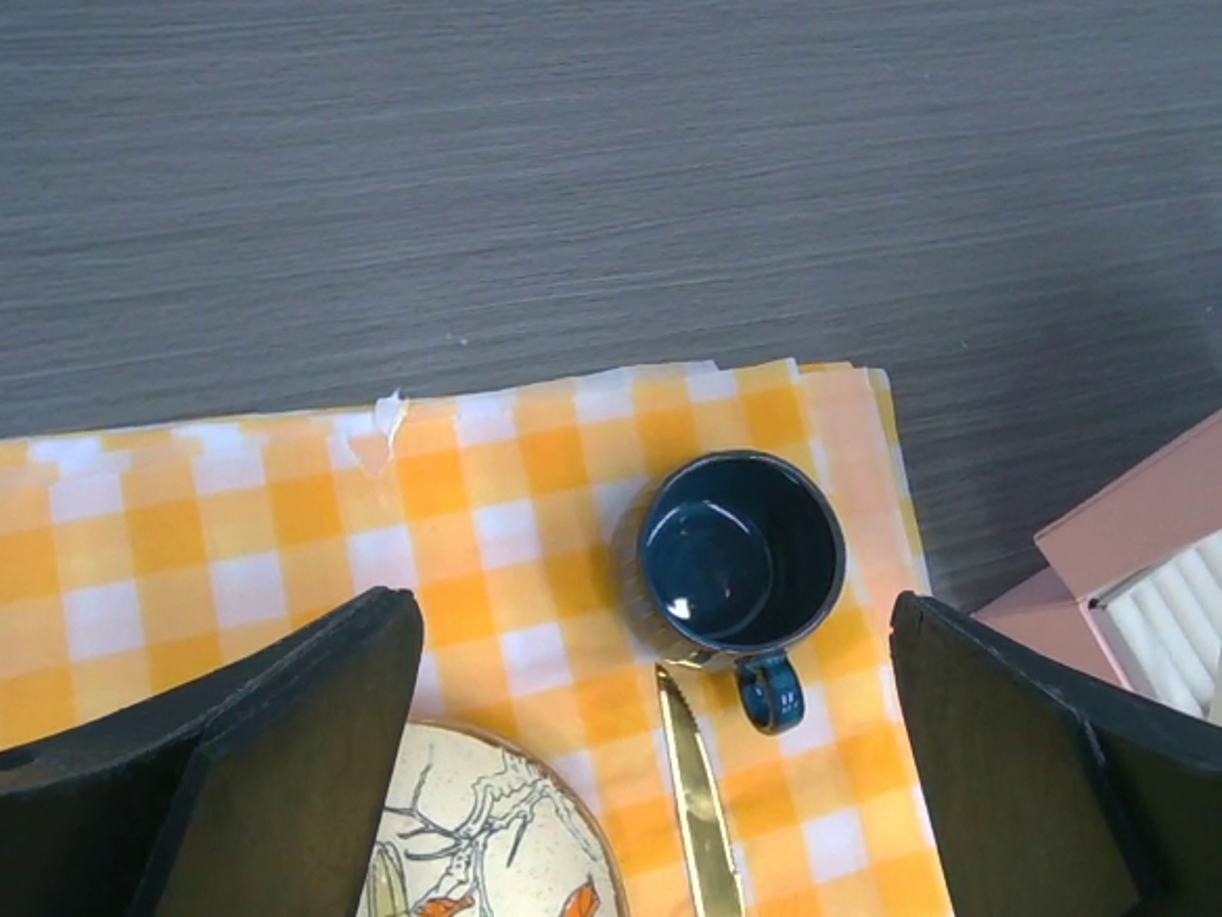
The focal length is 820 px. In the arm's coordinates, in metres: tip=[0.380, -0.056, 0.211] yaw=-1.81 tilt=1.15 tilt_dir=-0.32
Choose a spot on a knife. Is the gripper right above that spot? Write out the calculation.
Knife: pixel (714, 880)
Where the gripper would land: (571, 673)
Offset right in the picture ≈ 0.059 m
Offset up in the picture ≈ -0.078 m
Picture right, in the arm's axes = (cos(yaw), sin(yaw)) = (cos(-1.81), sin(-1.81)) = (-0.237, -0.972)
Picture up, in the arm's axes = (-sin(yaw), cos(yaw)) = (0.972, -0.237)
Move = offset right × picture right + offset up × picture up = 0.059 × (-0.237, -0.972) + (-0.078) × (0.972, -0.237) = (-0.090, -0.039) m
New position = tip + move = (0.380, -0.056) + (-0.090, -0.039) = (0.290, -0.095) m
Distance to move = √((-0.090)² + (-0.039)²) = 0.098 m
Lined up (within 0.02 m)? 0.098 ≥ 0.02, so no
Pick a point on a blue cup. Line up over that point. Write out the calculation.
Blue cup: pixel (733, 549)
Where the gripper would land: (571, 673)
Offset right in the picture ≈ 0.067 m
Offset up in the picture ≈ 0.052 m
Picture right, in the arm's axes = (cos(yaw), sin(yaw)) = (cos(-1.81), sin(-1.81)) = (-0.237, -0.972)
Picture up, in the arm's axes = (-sin(yaw), cos(yaw)) = (0.972, -0.237)
Move = offset right × picture right + offset up × picture up = 0.067 × (-0.237, -0.972) + 0.052 × (0.972, -0.237) = (0.035, -0.077) m
New position = tip + move = (0.380, -0.056) + (0.035, -0.077) = (0.415, -0.133) m
Distance to move = √(0.035² + (-0.077)²) = 0.085 m
Lined up before the move (within 0.02 m)? 0.085 ≥ 0.02, so no
